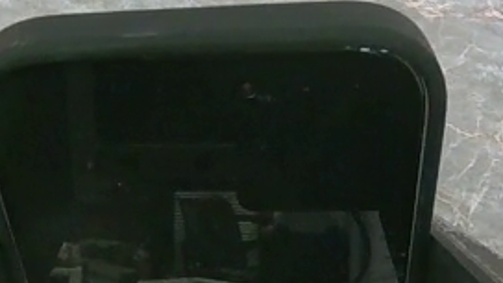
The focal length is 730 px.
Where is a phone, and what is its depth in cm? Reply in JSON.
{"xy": [204, 148], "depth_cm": 11.3}
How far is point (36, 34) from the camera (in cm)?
10.7
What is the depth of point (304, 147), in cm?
11.3
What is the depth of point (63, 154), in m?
0.11
